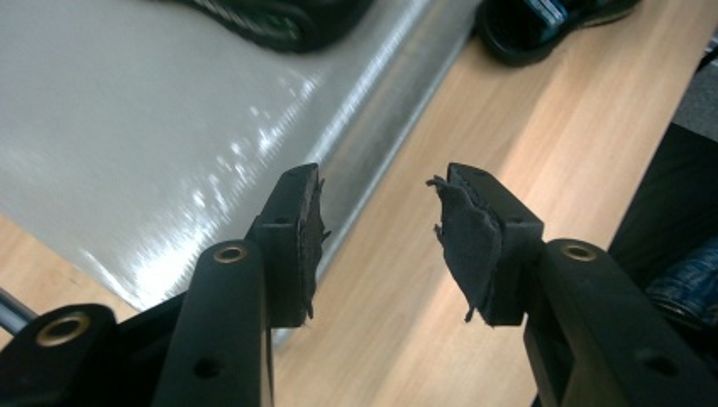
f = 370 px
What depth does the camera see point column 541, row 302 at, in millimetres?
79 mm
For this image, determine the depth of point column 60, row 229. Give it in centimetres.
15.1 cm
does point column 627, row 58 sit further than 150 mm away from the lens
yes
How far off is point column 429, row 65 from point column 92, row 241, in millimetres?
325 mm
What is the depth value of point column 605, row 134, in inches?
13.9 in
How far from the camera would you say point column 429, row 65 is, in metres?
0.371 m
